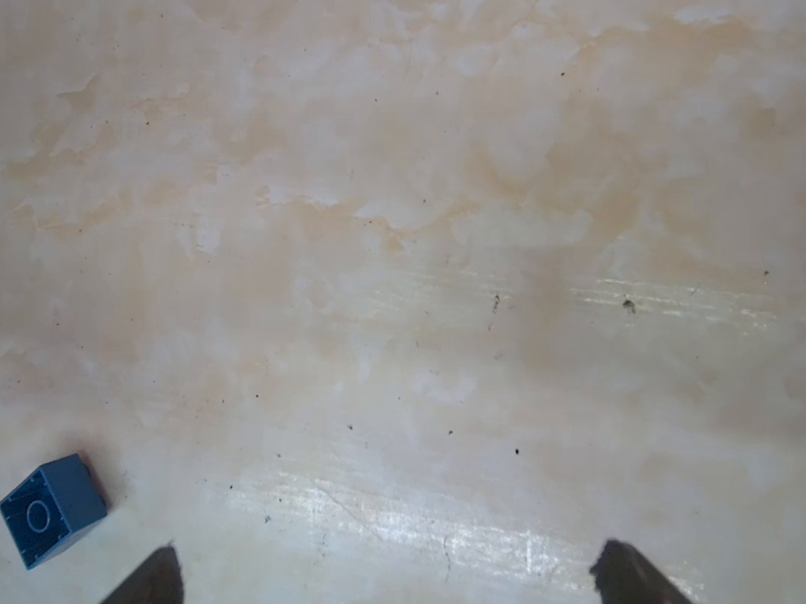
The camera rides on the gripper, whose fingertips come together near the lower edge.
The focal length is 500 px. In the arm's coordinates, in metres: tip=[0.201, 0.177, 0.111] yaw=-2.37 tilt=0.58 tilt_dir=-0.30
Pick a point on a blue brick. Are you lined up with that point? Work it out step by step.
Blue brick: pixel (53, 505)
Spot straight below the gripper: (463, 439)
Offset right in the picture ≈ -0.181 m
Offset up in the picture ≈ -0.035 m
Picture right, in the arm's axes = (cos(yaw), sin(yaw)) = (cos(-2.37), sin(-2.37)) = (-0.717, -0.697)
Picture up, in the arm's axes = (-sin(yaw), cos(yaw)) = (0.697, -0.717)
Move = offset right · picture right + offset up · picture up = -0.181 · (-0.717, -0.697) + (-0.035) · (0.697, -0.717) = (0.105, 0.151) m
New position = tip + move = (0.201, 0.177) + (0.105, 0.151) = (0.306, 0.328) m
Distance to move = √(0.105² + 0.151²) = 0.184 m
Lined up (within 0.02 m)? 0.184 ≥ 0.02, so no
